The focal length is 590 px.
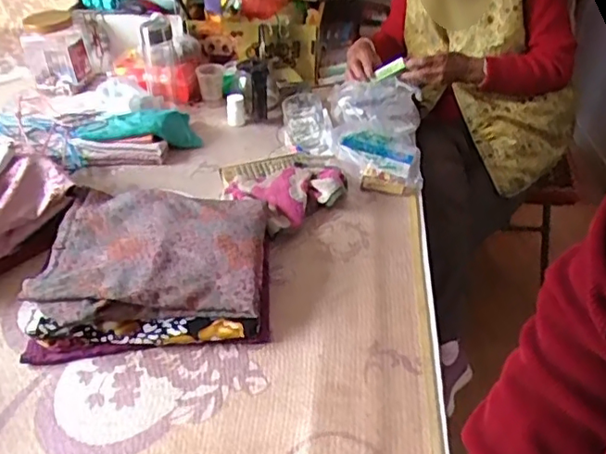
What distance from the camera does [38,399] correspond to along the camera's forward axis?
29.15 inches

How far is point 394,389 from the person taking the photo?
0.737 m

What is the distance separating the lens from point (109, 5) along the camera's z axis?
5.300 feet

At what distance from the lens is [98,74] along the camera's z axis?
61.13 inches

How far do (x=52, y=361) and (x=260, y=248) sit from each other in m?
0.316

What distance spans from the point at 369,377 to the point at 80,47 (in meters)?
1.243

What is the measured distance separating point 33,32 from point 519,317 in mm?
1513

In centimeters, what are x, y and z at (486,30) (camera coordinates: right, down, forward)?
(40.7, -43.5, 130.1)

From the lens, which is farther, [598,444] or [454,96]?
[454,96]

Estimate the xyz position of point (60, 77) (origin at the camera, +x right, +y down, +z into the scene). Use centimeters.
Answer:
(-64.6, -39.9, 156.9)

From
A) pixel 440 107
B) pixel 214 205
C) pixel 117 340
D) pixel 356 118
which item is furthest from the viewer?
pixel 440 107

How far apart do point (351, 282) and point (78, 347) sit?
1.288ft

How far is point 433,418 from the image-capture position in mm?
707

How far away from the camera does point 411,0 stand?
4.512 feet

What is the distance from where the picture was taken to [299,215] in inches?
39.41

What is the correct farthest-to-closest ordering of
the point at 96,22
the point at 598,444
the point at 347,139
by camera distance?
the point at 96,22 > the point at 347,139 > the point at 598,444

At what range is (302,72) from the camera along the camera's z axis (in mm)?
1423

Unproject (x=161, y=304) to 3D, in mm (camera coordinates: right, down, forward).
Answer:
(-188, 103, 784)

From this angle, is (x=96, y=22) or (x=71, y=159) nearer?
(x=71, y=159)

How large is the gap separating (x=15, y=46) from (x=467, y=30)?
55.35 inches

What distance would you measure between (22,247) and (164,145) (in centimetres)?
35.8

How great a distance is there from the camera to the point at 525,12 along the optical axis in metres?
1.255

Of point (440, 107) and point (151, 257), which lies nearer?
point (151, 257)
